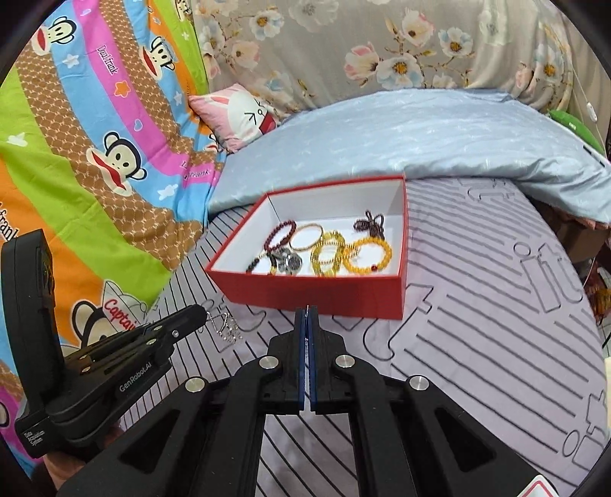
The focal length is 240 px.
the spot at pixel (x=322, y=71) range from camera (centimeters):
86.0
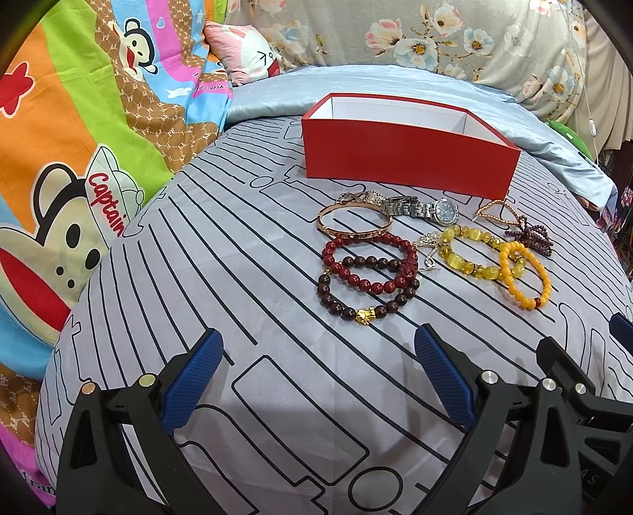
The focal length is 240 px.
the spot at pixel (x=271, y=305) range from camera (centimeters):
15.0
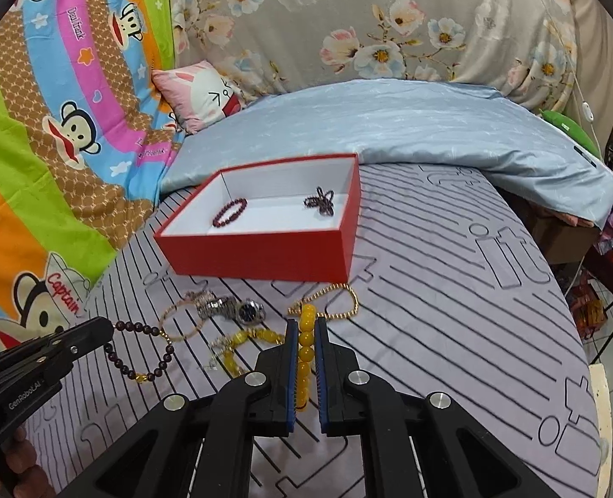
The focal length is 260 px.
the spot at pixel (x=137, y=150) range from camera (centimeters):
59.5
